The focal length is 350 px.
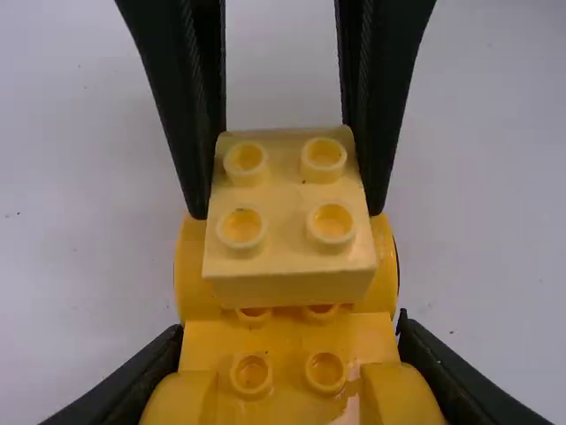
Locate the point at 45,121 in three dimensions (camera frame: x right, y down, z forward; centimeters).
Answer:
(-12.1, -4.6, 16.8)

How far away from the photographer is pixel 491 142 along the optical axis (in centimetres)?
15.9

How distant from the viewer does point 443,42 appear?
218 millimetres

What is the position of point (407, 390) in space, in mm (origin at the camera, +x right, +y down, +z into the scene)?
(21, 32, 62)

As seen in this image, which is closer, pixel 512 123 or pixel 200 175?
pixel 200 175

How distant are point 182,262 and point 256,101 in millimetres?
117

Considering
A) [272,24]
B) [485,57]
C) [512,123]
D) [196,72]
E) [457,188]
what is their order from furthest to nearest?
1. [272,24]
2. [485,57]
3. [512,123]
4. [457,188]
5. [196,72]

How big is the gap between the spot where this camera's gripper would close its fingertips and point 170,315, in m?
0.04

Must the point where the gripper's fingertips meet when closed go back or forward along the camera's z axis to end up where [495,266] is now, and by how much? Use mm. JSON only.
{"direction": "forward", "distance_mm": 23}

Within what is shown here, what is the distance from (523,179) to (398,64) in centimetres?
11.5

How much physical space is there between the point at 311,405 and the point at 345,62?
8.2 cm

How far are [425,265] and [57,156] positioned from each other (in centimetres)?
16.1

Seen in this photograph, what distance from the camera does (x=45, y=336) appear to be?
10.3cm

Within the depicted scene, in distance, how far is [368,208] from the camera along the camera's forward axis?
0.07 m

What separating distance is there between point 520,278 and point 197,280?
0.344 feet

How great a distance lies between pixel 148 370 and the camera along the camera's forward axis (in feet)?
0.23

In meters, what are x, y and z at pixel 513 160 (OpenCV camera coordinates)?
(0.098, -0.024, 0.151)

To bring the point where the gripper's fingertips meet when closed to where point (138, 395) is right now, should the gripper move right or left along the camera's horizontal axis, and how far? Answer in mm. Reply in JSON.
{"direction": "left", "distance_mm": 29}

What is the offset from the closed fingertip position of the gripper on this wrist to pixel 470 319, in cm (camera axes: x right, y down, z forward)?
(5.6, -0.2, 1.2)

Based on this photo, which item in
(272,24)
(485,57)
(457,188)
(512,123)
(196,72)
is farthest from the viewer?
(272,24)

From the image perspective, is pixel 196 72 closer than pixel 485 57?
Yes

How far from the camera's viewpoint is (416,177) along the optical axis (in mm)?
144

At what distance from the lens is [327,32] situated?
0.23 metres

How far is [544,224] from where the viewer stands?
0.13 metres

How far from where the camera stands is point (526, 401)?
0.09 meters

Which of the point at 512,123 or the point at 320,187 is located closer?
the point at 320,187

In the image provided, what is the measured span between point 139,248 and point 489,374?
0.388ft
